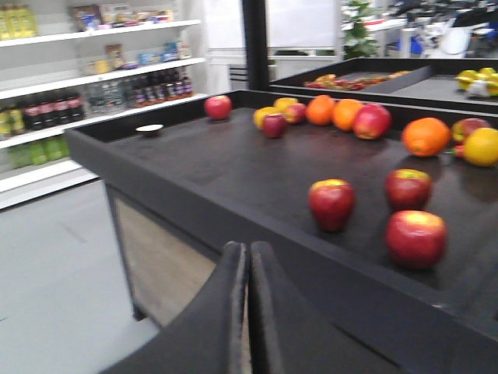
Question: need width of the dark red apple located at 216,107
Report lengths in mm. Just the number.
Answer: 98

